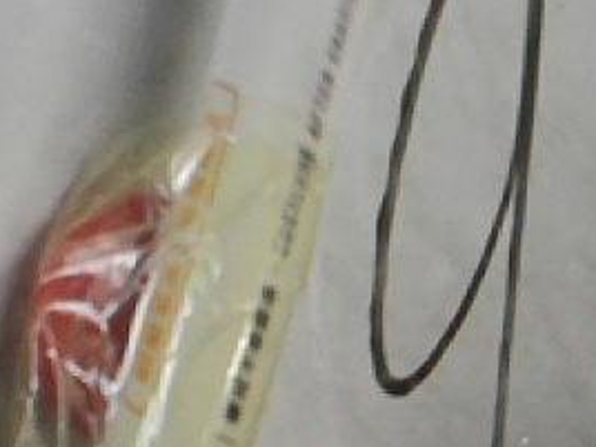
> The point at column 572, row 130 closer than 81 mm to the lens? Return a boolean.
False
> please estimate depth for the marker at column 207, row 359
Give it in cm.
About 10.8 cm
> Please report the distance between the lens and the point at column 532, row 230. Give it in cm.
About 19.2 cm
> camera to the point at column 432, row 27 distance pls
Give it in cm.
About 17.3 cm
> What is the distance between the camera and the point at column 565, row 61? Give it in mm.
About 193 mm
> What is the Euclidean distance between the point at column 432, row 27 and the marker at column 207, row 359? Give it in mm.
About 84 mm
